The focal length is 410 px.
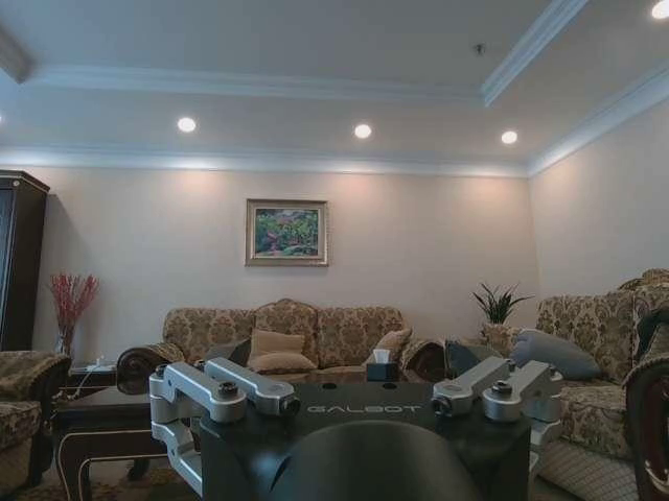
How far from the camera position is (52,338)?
3.542 metres

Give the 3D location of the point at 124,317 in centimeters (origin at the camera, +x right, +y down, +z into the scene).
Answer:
(-185.2, 56.7, 365.6)

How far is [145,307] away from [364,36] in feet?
9.456

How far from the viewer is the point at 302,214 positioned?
4060 millimetres

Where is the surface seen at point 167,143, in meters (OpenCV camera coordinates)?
(-1.569, -1.066, 3.908)

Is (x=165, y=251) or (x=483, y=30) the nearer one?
(x=483, y=30)

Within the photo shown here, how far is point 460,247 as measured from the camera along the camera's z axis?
13.870ft

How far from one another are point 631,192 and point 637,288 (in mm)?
1222

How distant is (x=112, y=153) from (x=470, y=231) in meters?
3.650

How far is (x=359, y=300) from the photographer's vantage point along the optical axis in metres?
3.977

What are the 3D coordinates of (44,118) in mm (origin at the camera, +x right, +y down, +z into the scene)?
(-2409, -1145, 3400)

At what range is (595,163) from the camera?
11.654ft

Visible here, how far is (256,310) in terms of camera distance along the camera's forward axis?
3644mm

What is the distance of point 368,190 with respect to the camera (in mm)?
4213

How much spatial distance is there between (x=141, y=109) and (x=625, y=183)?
3.912 m

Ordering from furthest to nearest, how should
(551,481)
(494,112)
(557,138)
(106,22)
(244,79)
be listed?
(557,138) > (494,112) > (244,79) > (106,22) > (551,481)

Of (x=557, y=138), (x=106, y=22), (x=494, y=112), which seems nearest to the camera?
(x=106, y=22)

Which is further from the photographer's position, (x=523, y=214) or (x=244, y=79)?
(x=523, y=214)

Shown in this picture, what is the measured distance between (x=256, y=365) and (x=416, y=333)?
1.740 m

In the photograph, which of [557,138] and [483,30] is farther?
[557,138]

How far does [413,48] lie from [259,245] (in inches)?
84.91

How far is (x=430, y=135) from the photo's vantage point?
12.751ft

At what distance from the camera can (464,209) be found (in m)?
4.321
